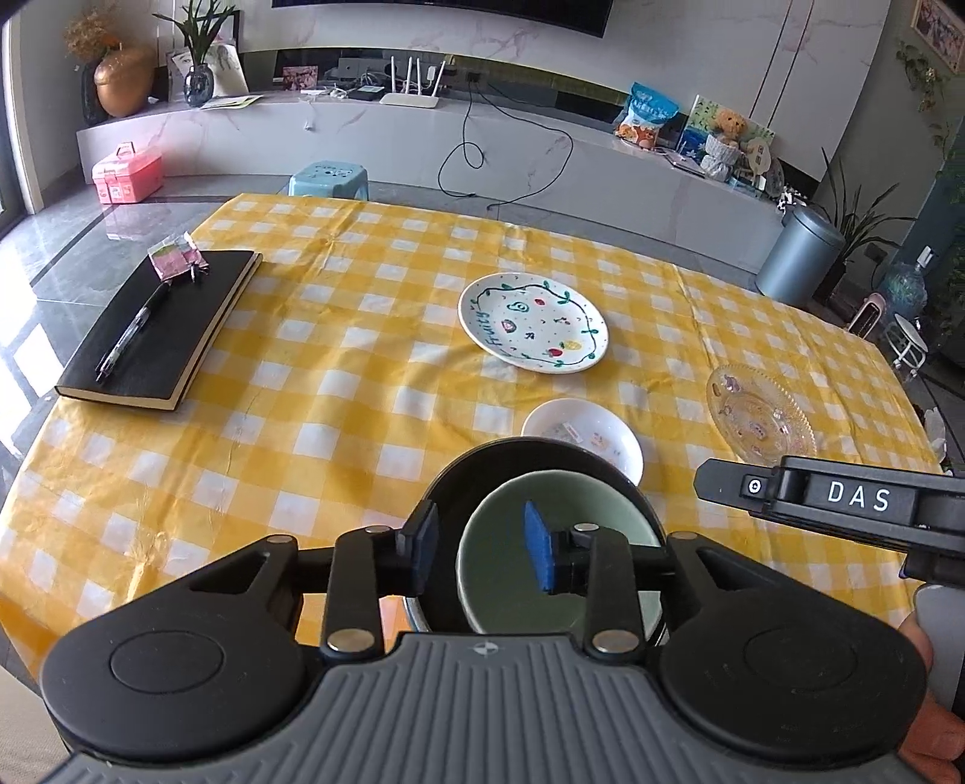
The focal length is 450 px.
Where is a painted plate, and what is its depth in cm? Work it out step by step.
Position in the image: (531, 322)
Edges: (460, 298), (607, 347)
Size in pixels = √((607 - 460)² + (347 - 298)²) = 155 px
Real size ≈ 14.6 cm
Distance = focal length × real size / size in pixels = 450 × 14.6 / 155 = 42.4 cm
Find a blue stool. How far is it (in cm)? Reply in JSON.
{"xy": [326, 178], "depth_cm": 112.8}
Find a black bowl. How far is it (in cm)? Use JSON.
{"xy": [460, 488], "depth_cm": 19.1}
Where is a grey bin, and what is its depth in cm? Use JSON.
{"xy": [809, 243], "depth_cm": 124.5}
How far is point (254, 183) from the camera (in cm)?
135.1
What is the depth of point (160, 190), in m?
1.29
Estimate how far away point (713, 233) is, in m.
1.49
